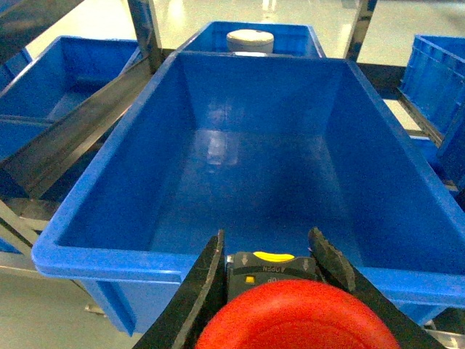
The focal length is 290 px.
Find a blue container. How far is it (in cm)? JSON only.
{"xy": [433, 83], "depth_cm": 78.3}
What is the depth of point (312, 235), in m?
0.087
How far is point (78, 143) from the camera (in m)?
0.642
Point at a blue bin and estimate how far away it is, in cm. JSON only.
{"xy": [259, 148], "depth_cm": 62.4}
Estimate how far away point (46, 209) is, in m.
0.481
